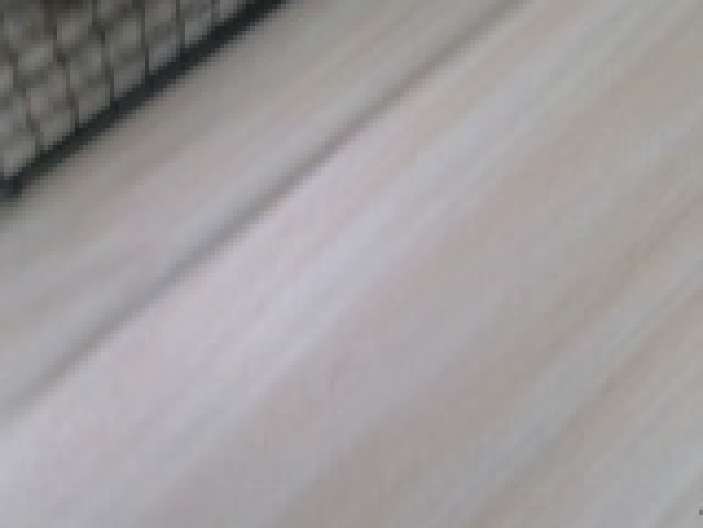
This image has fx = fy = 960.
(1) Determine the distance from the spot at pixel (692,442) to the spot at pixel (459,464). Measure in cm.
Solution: Somewhere around 5.2 centimetres.
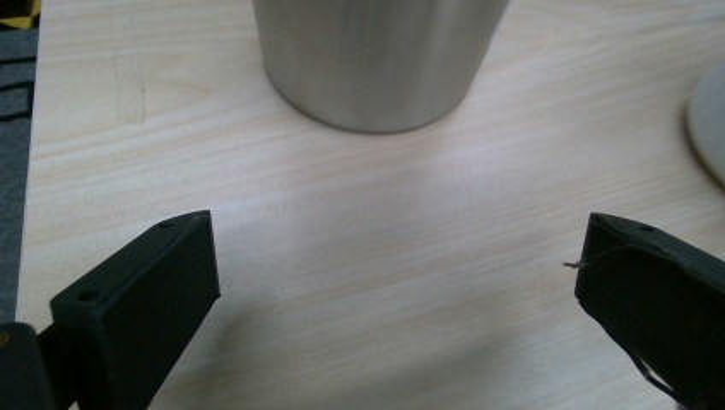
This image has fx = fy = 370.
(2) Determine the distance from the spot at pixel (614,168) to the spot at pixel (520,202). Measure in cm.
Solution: Somewhere around 4.3 centimetres.
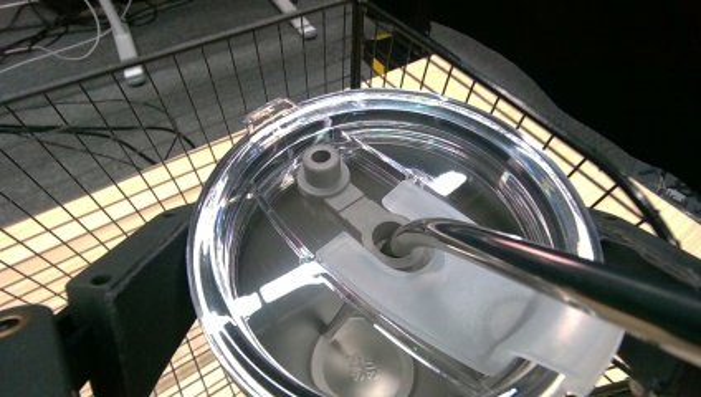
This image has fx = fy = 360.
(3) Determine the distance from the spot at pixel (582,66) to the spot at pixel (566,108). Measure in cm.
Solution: Somewhere around 15.9 centimetres.
